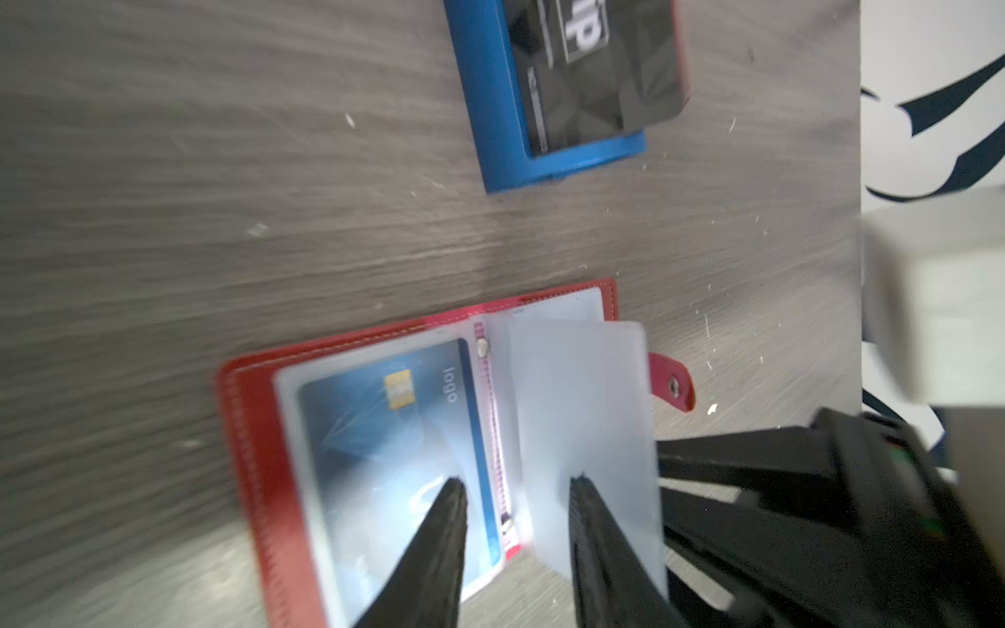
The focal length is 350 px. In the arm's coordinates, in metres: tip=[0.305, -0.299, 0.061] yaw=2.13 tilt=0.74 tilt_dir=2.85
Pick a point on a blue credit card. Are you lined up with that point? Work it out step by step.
Blue credit card: at (381, 435)
Where the gripper would land if it went straight down: (441, 450)
Gap right in the picture: about -0.022 m
Gap up in the picture: about 0.009 m
Picture right, in the arm's axes = (cos(yaw), sin(yaw)) = (cos(2.13), sin(2.13)) = (-0.531, 0.848)
Picture up, in the arm's axes = (-sin(yaw), cos(yaw)) = (-0.848, -0.531)
Move = gap right * picture right + gap up * picture up = -0.022 * (-0.531, 0.848) + 0.009 * (-0.848, -0.531) = (0.004, -0.023) m
New position = tip + move = (0.305, -0.299) + (0.004, -0.023) = (0.309, -0.322) m
Length of the move = sqrt(0.004^2 + (-0.023)^2) = 0.023 m
Lined up (within 0.02 m)? 0.023 >= 0.02, so no
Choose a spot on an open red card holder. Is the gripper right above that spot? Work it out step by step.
Open red card holder: at (255, 435)
Where the gripper would land if it went straight down: (441, 450)
Gap right in the picture: about -0.056 m
Gap up in the picture: about 0.015 m
Picture right, in the arm's axes = (cos(yaw), sin(yaw)) = (cos(2.13), sin(2.13)) = (-0.531, 0.848)
Picture up, in the arm's axes = (-sin(yaw), cos(yaw)) = (-0.848, -0.531)
Move = gap right * picture right + gap up * picture up = -0.056 * (-0.531, 0.848) + 0.015 * (-0.848, -0.531) = (0.017, -0.055) m
New position = tip + move = (0.305, -0.299) + (0.017, -0.055) = (0.322, -0.354) m
Length of the move = sqrt(0.017^2 + (-0.055)^2) = 0.058 m
Lined up (within 0.02 m)? 0.058 >= 0.02, so no
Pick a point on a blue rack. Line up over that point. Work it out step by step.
Blue rack: at (490, 109)
Where the gripper would land if it went straight down: (441, 450)
Gap right in the picture: about 0.014 m
Gap up in the picture: about 0.116 m
Picture right, in the arm's axes = (cos(yaw), sin(yaw)) = (cos(2.13), sin(2.13)) = (-0.531, 0.848)
Picture up, in the arm's axes = (-sin(yaw), cos(yaw)) = (-0.848, -0.531)
Move = gap right * picture right + gap up * picture up = 0.014 * (-0.531, 0.848) + 0.116 * (-0.848, -0.531) = (-0.106, -0.050) m
New position = tip + move = (0.305, -0.299) + (-0.106, -0.050) = (0.199, -0.349) m
Length of the move = sqrt((-0.106)^2 + (-0.050)^2) = 0.117 m
Lined up before the move (within 0.02 m)? 0.117 >= 0.02, so no
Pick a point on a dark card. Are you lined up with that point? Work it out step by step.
Dark card: at (598, 71)
Where the gripper would land if it went straight down: (441, 450)
Gap right in the picture: about 0.038 m
Gap up in the picture: about 0.123 m
Picture right, in the arm's axes = (cos(yaw), sin(yaw)) = (cos(2.13), sin(2.13)) = (-0.531, 0.848)
Picture up, in the arm's axes = (-sin(yaw), cos(yaw)) = (-0.848, -0.531)
Move = gap right * picture right + gap up * picture up = 0.038 * (-0.531, 0.848) + 0.123 * (-0.848, -0.531) = (-0.124, -0.033) m
New position = tip + move = (0.305, -0.299) + (-0.124, -0.033) = (0.181, -0.332) m
Length of the move = sqrt((-0.124)^2 + (-0.033)^2) = 0.128 m
Lined up (within 0.02 m)? 0.128 >= 0.02, so no
